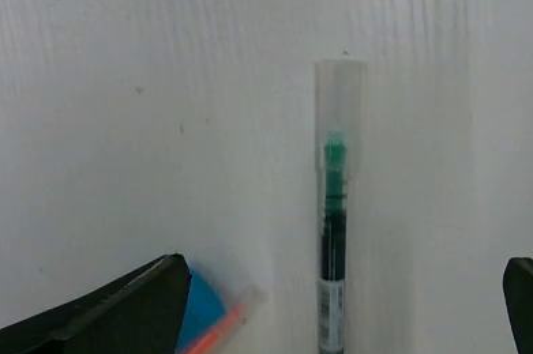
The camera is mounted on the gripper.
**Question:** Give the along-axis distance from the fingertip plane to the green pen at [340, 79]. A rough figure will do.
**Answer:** 8 centimetres.

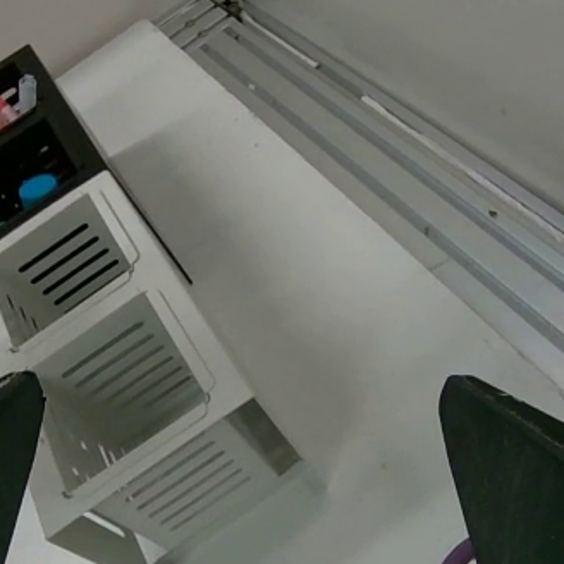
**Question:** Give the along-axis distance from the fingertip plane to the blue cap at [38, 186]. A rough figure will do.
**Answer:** 25 centimetres.

